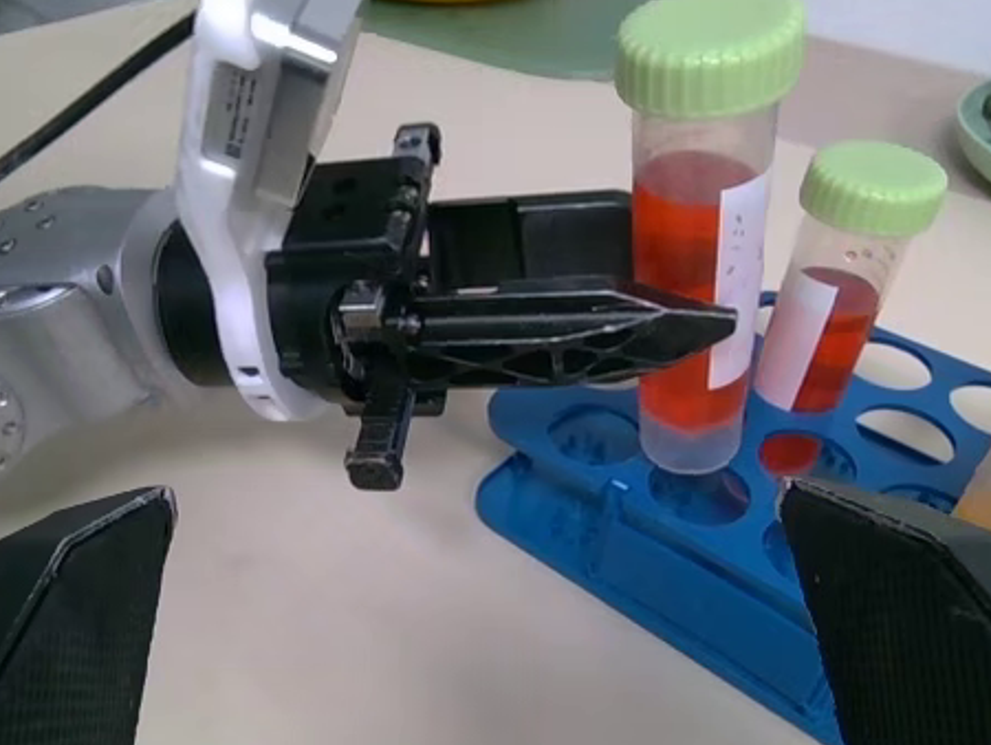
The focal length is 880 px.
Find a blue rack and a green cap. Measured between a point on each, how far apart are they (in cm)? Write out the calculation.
Blue rack: pixel (688, 556), depth: about 23.6 cm
Green cap: pixel (703, 49), depth: about 15.0 cm
Difference across the image: about 10.1 cm
Depth difference = 23.6 - 15.0 = 8.6 cm
Total distance = sqrt(difference across the image^2 + depth difference^2) = sqrt(10.1^2 + 8.6^2) = 13.3 cm
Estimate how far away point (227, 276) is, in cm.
19.4
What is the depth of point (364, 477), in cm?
19.7
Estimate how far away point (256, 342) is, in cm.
20.2
